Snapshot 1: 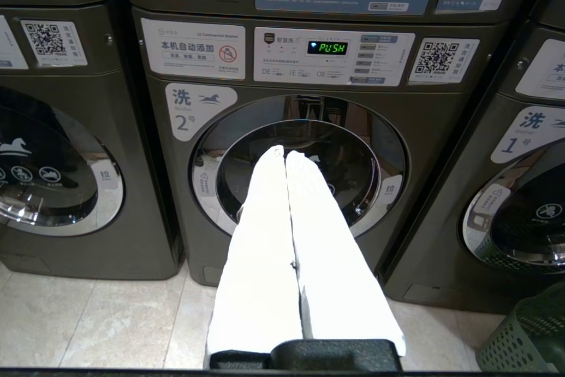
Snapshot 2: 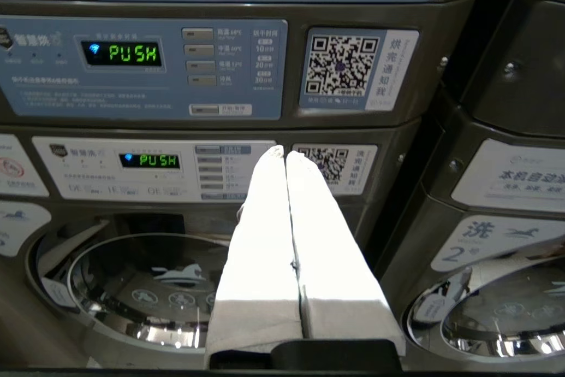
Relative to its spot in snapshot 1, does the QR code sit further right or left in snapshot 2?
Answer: left
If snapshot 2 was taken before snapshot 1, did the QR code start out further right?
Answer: no
